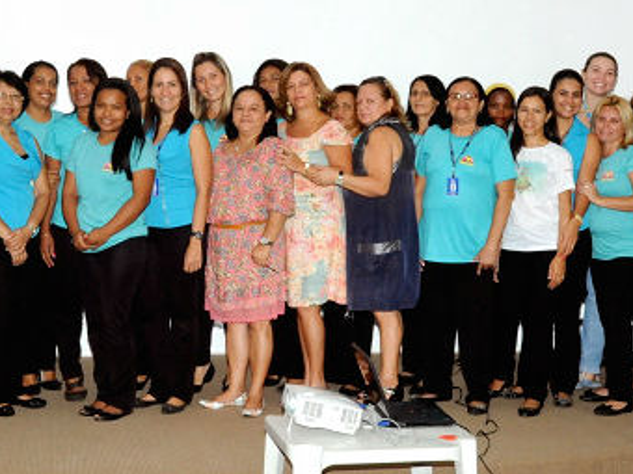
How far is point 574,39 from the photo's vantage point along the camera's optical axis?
651 centimetres

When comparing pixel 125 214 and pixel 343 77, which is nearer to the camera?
pixel 125 214

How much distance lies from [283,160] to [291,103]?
0.30 m

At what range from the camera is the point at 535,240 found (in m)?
4.52

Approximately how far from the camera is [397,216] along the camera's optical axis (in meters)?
4.38

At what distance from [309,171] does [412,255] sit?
2.25ft

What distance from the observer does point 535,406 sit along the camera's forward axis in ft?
14.9

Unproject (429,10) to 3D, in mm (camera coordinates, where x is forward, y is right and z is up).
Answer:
(6298, 757, 1535)

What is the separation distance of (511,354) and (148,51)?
298 centimetres

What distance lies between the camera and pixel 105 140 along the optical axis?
4.13 meters

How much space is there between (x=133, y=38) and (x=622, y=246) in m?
3.27

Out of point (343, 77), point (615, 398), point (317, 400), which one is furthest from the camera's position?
point (343, 77)

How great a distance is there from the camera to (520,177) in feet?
14.9

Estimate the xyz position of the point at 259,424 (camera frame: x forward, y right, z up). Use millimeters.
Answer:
(4210, -259, -847)

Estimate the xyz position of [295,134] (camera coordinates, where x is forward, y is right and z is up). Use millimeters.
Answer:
(4310, -101, 477)

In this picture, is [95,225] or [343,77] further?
[343,77]

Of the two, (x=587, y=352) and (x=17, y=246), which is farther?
(x=587, y=352)

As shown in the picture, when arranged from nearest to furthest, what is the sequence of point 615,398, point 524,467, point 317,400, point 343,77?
point 317,400, point 524,467, point 615,398, point 343,77

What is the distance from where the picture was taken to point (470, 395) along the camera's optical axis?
4.57 m

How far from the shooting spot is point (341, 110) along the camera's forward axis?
4783 mm

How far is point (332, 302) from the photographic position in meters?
4.74

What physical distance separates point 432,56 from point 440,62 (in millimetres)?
64

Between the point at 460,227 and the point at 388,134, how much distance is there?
594 mm
